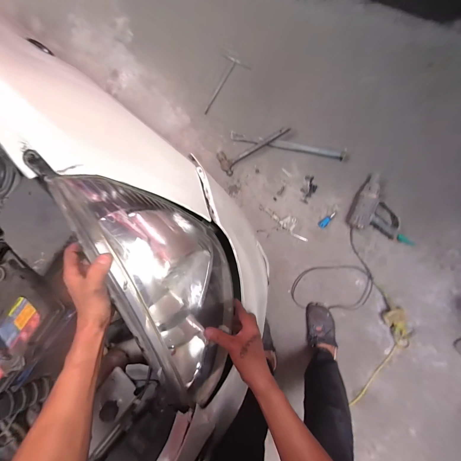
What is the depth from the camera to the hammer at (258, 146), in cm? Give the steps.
Opposite edges: (226, 174), (289, 127)
Actual span across the line of sight ≈ 37.1 cm
Apparent span = √((289 − 226)² + (174 − 127)²) = 79 px
Focal length ≈ 240 px
Depth = focal length × actual span / apparent span = 240 × 37.1 / 79 = 112.7 cm
